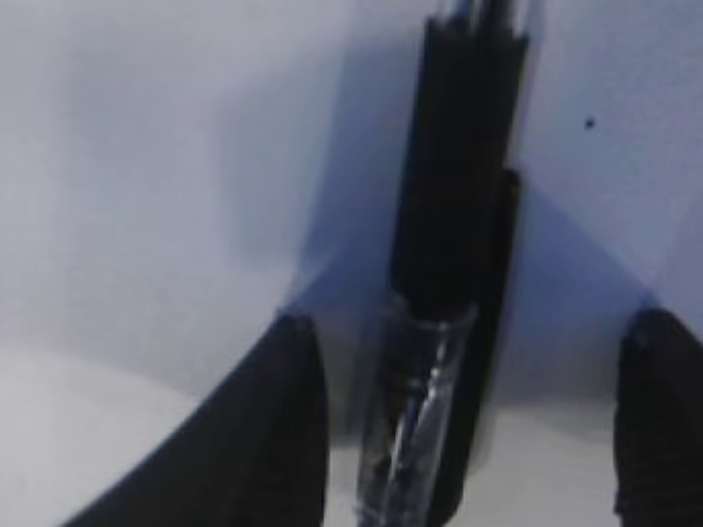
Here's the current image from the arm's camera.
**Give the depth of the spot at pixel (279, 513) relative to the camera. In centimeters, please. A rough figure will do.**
Around 10 cm.

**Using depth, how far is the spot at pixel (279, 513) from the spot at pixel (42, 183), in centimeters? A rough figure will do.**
Around 4 cm.

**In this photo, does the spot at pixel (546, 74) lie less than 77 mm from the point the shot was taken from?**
No.

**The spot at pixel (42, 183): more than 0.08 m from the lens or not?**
Yes.

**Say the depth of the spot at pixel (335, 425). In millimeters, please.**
Around 129 mm.

